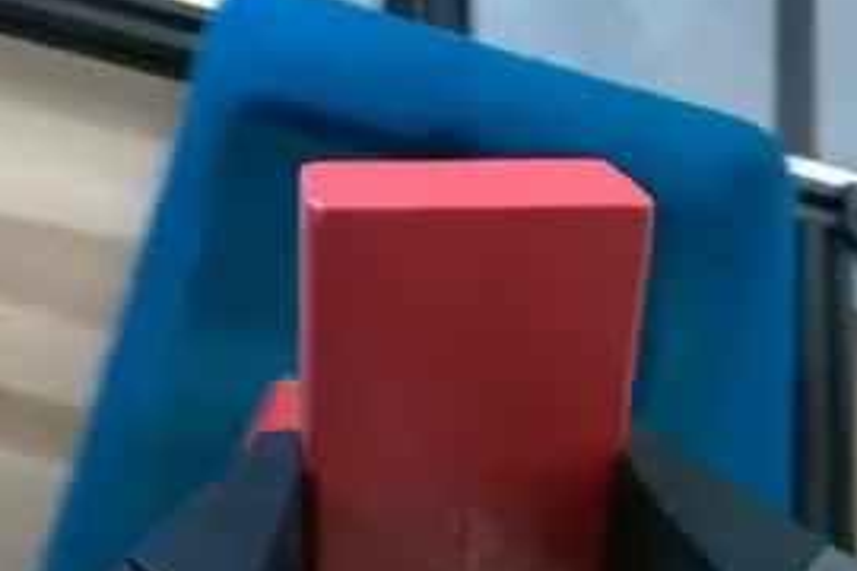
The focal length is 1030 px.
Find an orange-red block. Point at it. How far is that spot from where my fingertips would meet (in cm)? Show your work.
Where the fingertips would meet: pixel (446, 470), depth ≈ 10.9 cm
Orange-red block: pixel (471, 258), depth ≈ 8.6 cm
Forward = object depth - fingertip depth = 8.6 - 10.9 = -2.3 cm
Right of the fingertips ≈ 0.0 cm
Down from the fingertips ≈ -2.2 cm
Distance = √(forward² + right² + down²) = √((-2.3)² + 0.0² + (-2.2)²) = 3.2 cm
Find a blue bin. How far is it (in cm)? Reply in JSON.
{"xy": [331, 80], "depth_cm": 34.4}
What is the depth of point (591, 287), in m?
0.09
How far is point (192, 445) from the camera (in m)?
0.32
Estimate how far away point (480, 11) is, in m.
1.54
